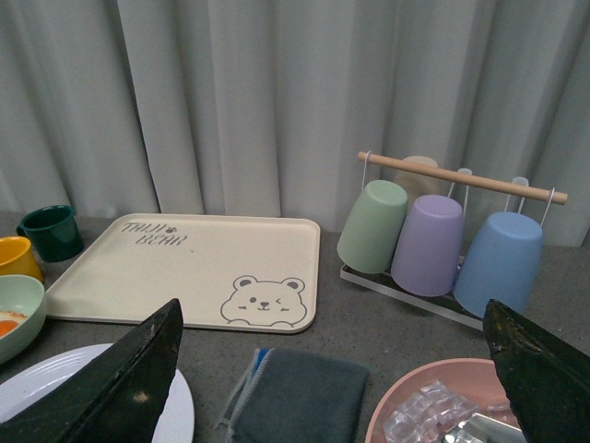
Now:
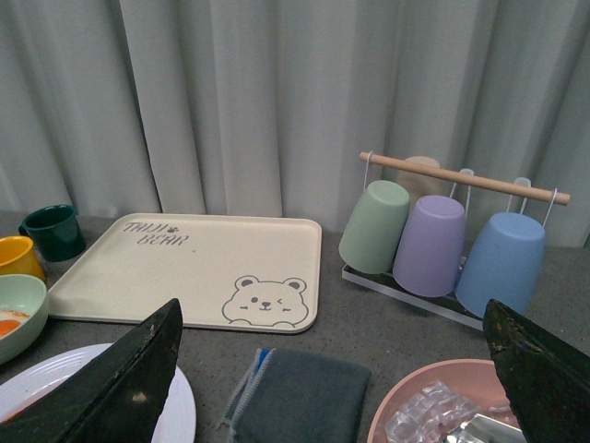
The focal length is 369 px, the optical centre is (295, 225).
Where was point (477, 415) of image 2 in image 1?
[475, 414]
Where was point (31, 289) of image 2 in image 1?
[29, 289]
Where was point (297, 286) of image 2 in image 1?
[295, 286]
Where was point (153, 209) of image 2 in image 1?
[151, 210]
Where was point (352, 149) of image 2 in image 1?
[350, 149]
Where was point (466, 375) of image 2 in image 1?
[464, 374]
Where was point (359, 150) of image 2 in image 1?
[357, 150]
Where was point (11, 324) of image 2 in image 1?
[9, 325]
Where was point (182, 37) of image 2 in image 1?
[180, 37]
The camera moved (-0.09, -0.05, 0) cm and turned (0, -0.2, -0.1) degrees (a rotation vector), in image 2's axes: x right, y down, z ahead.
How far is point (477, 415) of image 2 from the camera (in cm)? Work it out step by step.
Same point in image 1: (475, 414)
Lens distortion: small
Corrected for the turn = (475, 414) rotated by (0, 0.2, 0.1) degrees = (476, 415)
Parallax in x = 476 − 477 = -1 px, too small to triangulate
Estimated depth ≈ 29.1 cm
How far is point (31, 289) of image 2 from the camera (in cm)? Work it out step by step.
Same point in image 1: (29, 289)
Lens distortion: small
Corrected for the turn = (29, 289) rotated by (0, 0.2, 0.1) degrees = (31, 288)
Parallax in y = 288 − 289 = -1 px, too small to triangulate
Estimated depth ≈ 47.9 cm
